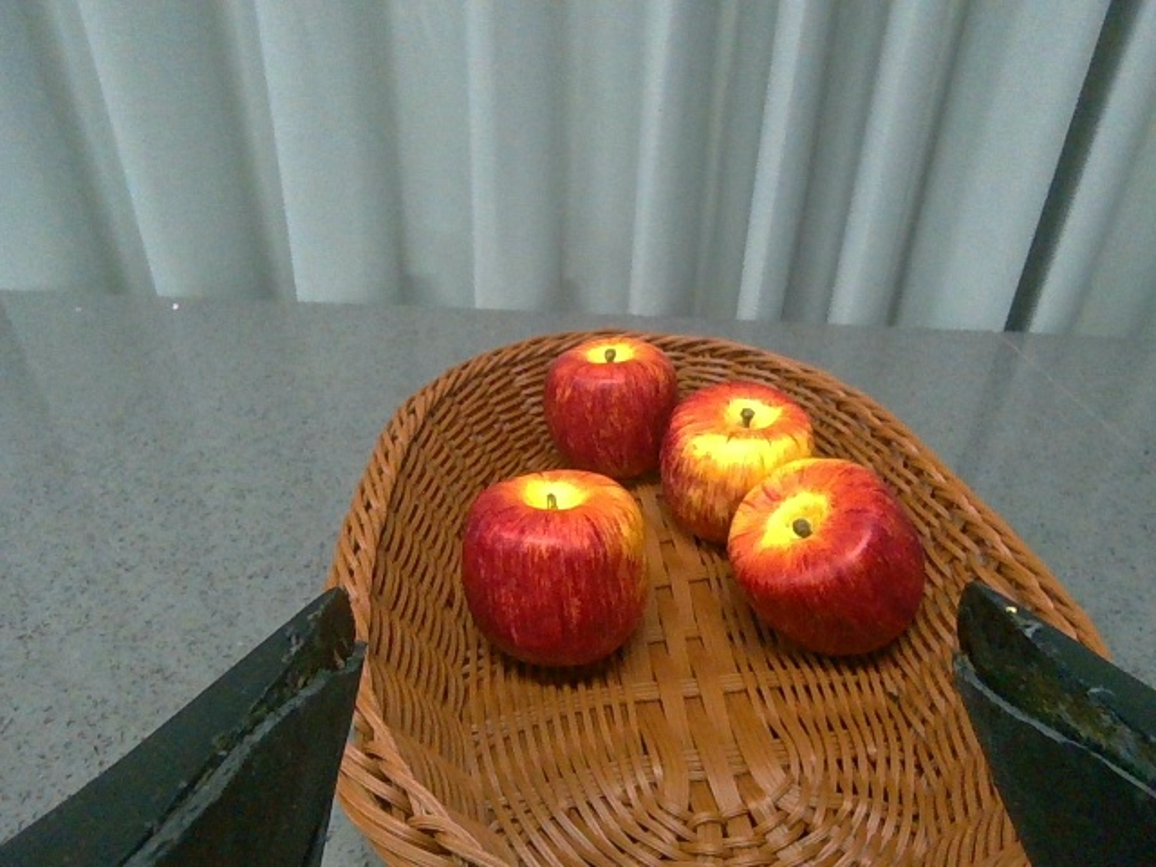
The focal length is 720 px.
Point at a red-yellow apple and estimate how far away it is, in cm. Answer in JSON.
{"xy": [732, 432], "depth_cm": 31.1}
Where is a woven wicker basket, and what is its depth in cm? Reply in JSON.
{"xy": [719, 745], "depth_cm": 24.6}
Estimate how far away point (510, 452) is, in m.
0.391
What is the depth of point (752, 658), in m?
0.278
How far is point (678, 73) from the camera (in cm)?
56.0
